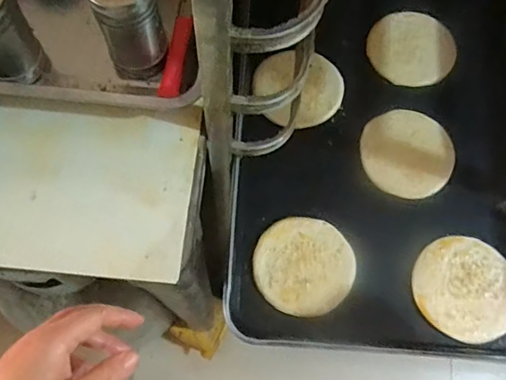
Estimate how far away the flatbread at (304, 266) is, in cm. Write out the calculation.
Edges: (252, 266), (356, 266)
Physical size: about 12.7 cm
Apparent size = 356 - 252 = 104 px
Focal length: about 490 px
Depth = focal length * physical size / apparent size = 490 * 12.7 / 104 = 59.8 cm
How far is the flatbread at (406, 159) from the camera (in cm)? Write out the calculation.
Edges: (359, 154), (455, 154)
Physical size: about 12.6 cm
Apparent size = 455 - 359 = 96 px
Depth = focal length * physical size / apparent size = 490 * 12.6 / 96 = 64.3 cm
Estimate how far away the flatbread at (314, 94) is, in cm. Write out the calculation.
Edges: (251, 88), (344, 88)
Physical size: about 12.7 cm
Apparent size = 344 - 251 = 93 px
Depth = focal length * physical size / apparent size = 490 * 12.7 / 93 = 66.9 cm
